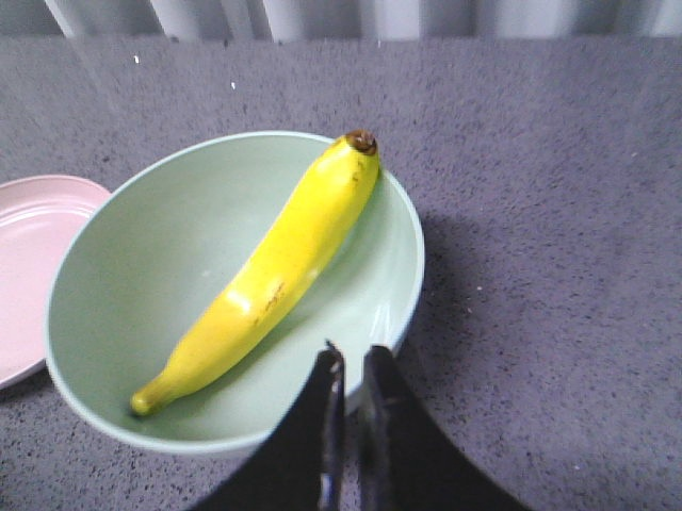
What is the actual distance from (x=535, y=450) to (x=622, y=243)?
0.526ft

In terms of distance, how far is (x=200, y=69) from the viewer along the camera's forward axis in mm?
577

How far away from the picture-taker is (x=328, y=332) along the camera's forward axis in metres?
0.326

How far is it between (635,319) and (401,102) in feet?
0.907

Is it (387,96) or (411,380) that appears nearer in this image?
(411,380)

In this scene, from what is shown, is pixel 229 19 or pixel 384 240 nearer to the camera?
pixel 384 240

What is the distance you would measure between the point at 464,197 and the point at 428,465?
0.350 m

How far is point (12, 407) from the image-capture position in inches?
13.45

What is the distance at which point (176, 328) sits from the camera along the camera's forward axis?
332mm

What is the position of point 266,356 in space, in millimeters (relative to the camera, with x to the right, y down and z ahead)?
(-48, 69, 323)

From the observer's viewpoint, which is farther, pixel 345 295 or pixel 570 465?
pixel 345 295

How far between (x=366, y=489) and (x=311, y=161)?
261 mm

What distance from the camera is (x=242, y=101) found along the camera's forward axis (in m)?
0.528

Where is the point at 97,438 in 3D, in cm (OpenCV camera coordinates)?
(-15.0, 11.8, 32.0)

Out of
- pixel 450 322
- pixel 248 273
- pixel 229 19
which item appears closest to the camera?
pixel 248 273

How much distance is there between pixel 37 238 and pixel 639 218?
466 mm

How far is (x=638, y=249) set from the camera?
35.3 cm

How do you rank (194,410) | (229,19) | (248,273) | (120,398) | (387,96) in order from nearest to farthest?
(120,398), (194,410), (248,273), (387,96), (229,19)

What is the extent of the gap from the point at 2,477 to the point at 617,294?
1.289 feet

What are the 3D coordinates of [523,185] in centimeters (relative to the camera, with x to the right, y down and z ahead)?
(13.8, -4.5, 40.4)

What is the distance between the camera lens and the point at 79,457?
1.029 feet

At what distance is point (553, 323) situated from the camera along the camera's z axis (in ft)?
1.074

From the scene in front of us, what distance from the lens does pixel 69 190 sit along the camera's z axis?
445 mm
